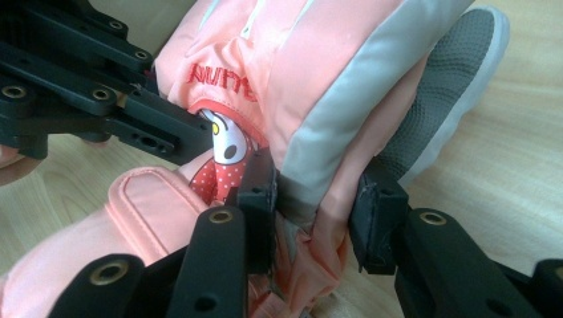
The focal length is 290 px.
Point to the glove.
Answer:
[319, 73]

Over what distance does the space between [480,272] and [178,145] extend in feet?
0.290

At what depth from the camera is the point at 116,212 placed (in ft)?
0.270

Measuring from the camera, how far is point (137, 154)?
0.707 ft

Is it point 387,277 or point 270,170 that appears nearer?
point 270,170

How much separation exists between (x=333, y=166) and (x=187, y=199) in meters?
0.043

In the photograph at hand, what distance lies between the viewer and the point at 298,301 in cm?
9.3

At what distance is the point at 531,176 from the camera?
0.128 metres

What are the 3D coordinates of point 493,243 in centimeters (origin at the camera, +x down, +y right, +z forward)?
(3.7, 9.1, 12.3)

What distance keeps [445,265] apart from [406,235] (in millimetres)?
14

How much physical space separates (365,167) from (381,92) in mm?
26

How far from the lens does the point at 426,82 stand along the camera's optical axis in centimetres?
10.2

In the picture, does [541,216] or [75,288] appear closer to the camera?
[75,288]

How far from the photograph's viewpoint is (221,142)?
0.093 meters

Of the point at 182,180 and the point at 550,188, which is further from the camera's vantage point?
the point at 550,188

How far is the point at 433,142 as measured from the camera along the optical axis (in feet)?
0.325

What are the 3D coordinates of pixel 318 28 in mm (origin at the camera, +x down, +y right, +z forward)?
(-30, 8, 65)

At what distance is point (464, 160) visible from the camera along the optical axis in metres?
0.139
